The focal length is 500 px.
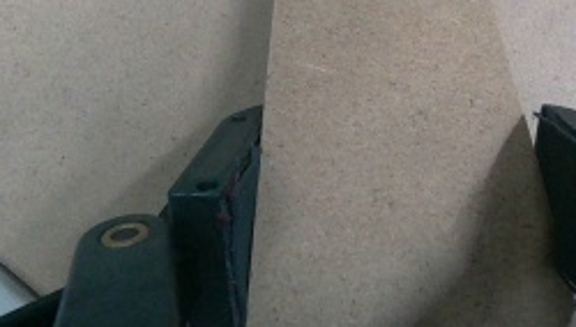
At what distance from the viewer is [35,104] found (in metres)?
0.142

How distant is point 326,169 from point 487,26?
0.145 ft

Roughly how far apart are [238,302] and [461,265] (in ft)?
0.117

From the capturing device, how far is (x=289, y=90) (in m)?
0.091

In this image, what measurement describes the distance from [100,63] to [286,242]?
8.9cm

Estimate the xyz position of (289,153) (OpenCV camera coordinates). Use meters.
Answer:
(0.000, -0.002, 0.087)

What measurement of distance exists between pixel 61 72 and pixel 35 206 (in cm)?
3.6

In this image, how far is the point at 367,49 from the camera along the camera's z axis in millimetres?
92

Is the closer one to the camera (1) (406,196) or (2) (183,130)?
(1) (406,196)

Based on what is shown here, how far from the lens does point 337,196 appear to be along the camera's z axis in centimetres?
8.4

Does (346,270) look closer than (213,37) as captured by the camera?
Yes

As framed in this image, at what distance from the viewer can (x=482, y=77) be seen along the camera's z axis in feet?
0.292

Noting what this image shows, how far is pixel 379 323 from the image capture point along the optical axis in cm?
7.8

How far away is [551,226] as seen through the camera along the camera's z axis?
0.264ft

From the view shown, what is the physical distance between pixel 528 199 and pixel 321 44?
0.047 meters

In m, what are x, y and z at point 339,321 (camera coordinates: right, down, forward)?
(0.008, 0.024, 0.078)

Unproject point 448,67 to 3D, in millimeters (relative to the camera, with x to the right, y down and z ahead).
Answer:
(30, -18, 90)

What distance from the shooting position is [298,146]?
87 millimetres

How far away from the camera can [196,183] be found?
0.244ft

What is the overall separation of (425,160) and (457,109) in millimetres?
12

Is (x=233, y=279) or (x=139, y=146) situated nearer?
(x=233, y=279)
